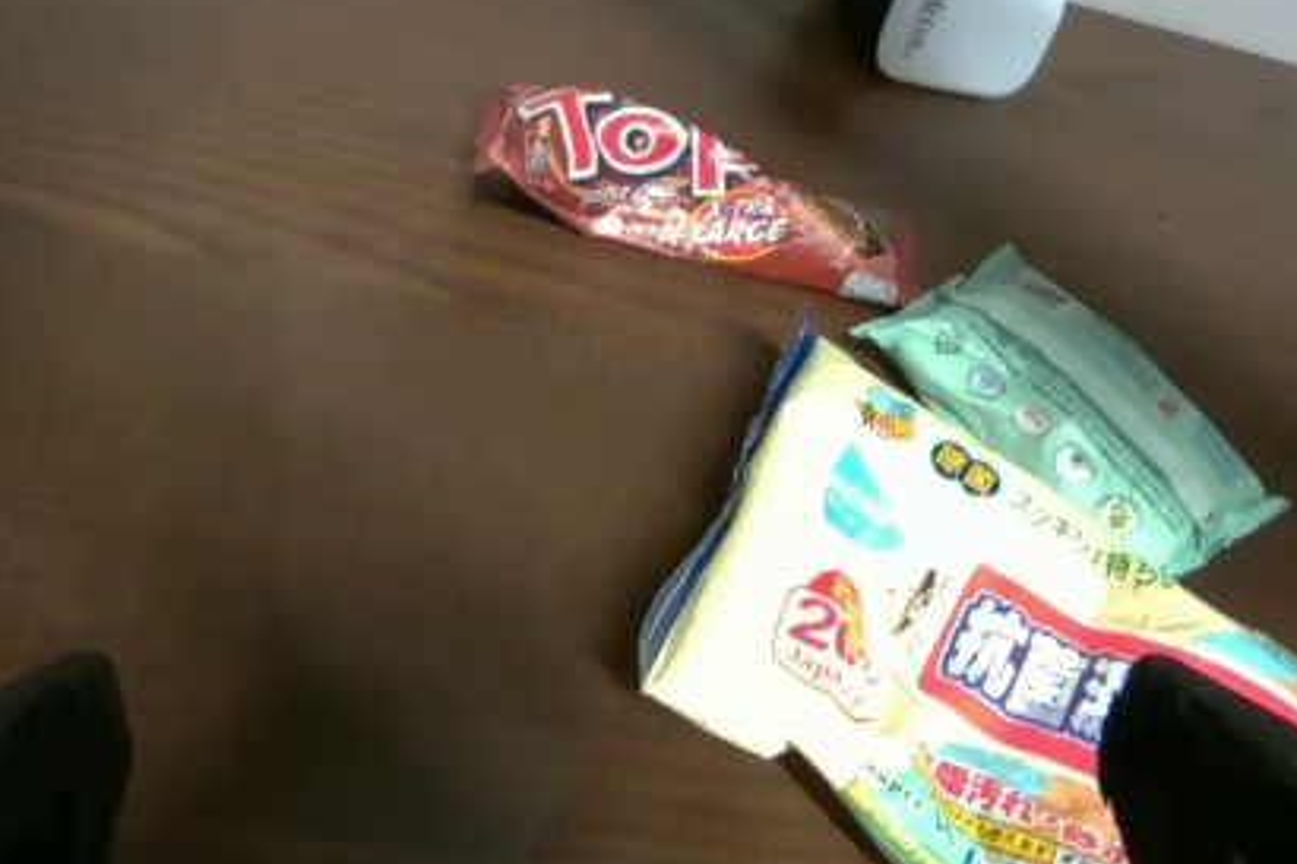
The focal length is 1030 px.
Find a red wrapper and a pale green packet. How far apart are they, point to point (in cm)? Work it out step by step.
Red wrapper: pixel (678, 191), depth ≈ 33.5 cm
Pale green packet: pixel (1070, 397), depth ≈ 31.9 cm
Offset across the image ≈ 13.8 cm
Depth offset = 33.5 - 31.9 = 1.6 cm
Distance = √(offset across the image² + depth offset²) = √(13.8² + 1.6²) = 13.9 cm
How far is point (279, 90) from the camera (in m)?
0.353
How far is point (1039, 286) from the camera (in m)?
0.352
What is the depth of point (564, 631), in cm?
24.9
